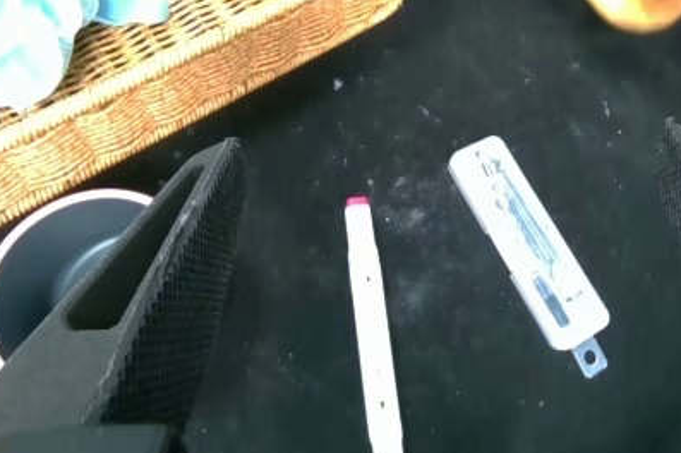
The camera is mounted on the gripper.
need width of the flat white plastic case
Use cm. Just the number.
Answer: 3.8
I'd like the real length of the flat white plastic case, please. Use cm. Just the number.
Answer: 14.5
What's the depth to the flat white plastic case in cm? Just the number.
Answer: 31.1
